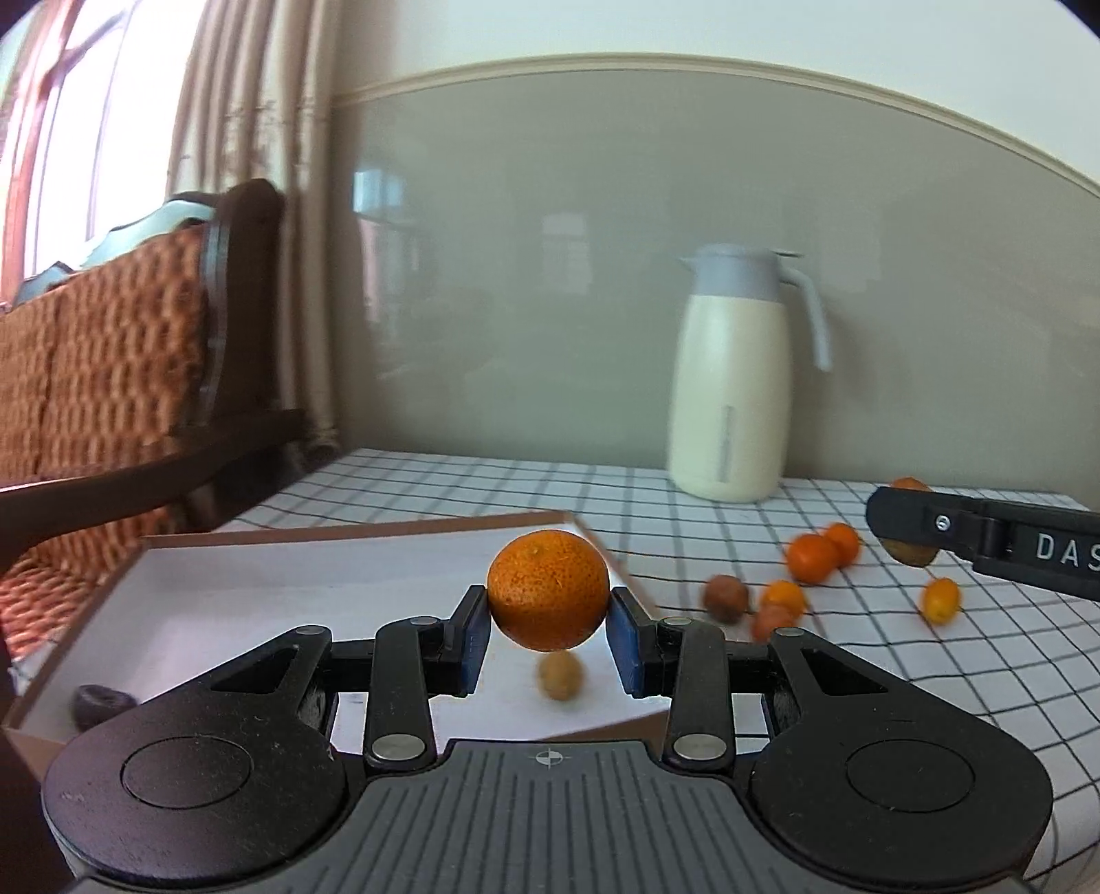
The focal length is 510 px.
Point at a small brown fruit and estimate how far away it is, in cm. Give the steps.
Pixel: (561, 676)
Edges: (537, 680), (583, 673)
Apparent size = √((583 - 537)² + (680 - 673)²) = 47 px
Actual size ≈ 2.3 cm
Depth = focal length · actual size / apparent size = 510 · 2.3 / 47 = 25.0 cm
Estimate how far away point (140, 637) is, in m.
0.243
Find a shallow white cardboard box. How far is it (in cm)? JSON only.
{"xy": [344, 533], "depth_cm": 33.7}
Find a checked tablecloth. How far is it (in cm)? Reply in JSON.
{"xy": [917, 658], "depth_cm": 25.5}
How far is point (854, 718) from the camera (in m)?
0.060
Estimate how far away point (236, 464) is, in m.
0.549
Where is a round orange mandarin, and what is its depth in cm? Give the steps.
Pixel: (548, 585)
Edges: (541, 530), (556, 651)
Apparent size = √((556 - 541)² + (651 - 530)²) = 122 px
Actual size ≈ 3.5 cm
Depth = focal length · actual size / apparent size = 510 · 3.5 / 122 = 14.6 cm
